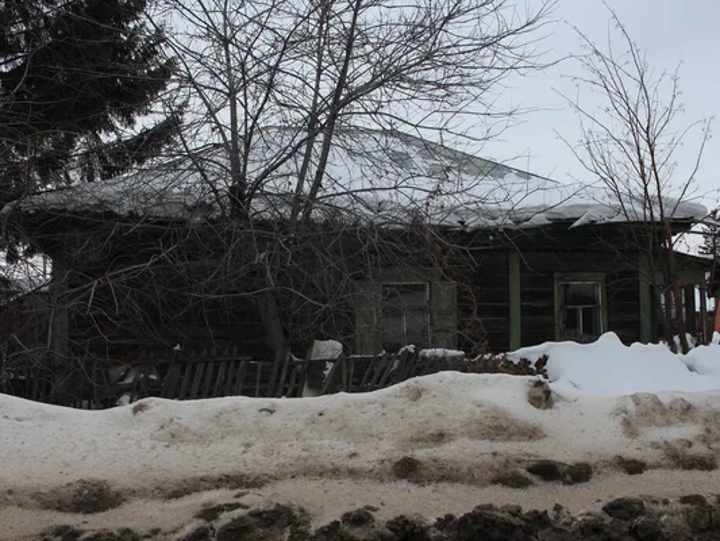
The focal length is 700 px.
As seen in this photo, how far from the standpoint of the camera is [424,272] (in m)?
8.20

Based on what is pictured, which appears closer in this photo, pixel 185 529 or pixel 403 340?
pixel 185 529

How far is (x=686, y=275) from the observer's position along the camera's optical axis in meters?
11.4

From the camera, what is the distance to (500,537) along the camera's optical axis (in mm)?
2526

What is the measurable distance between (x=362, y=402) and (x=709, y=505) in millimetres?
1480

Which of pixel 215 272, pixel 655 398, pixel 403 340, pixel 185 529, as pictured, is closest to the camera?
pixel 185 529

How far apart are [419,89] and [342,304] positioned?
2445mm

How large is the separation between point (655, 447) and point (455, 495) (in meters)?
1.00

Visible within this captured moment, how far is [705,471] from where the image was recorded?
3015 mm

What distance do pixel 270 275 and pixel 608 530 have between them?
4836 millimetres

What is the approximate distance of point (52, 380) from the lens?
7306 millimetres

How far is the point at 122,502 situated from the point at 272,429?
2.27 ft

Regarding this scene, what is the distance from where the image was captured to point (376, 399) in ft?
10.7

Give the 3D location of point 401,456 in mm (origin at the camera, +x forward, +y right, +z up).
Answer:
(2875, 172, -762)

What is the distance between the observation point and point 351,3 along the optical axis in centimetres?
737

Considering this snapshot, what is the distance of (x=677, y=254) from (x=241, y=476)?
9.75m

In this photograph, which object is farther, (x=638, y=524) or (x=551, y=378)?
(x=551, y=378)

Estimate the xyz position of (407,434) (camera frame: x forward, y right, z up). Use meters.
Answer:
(3.02, 0.20, -0.71)

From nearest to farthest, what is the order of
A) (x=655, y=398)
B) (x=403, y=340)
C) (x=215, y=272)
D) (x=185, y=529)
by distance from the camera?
(x=185, y=529) → (x=655, y=398) → (x=215, y=272) → (x=403, y=340)

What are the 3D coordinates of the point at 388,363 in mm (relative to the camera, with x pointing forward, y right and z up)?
(7532, 305, -994)

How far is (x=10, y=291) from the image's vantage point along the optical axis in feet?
24.1

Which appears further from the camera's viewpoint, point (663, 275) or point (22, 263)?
point (663, 275)

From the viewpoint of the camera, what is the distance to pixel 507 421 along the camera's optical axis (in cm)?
307
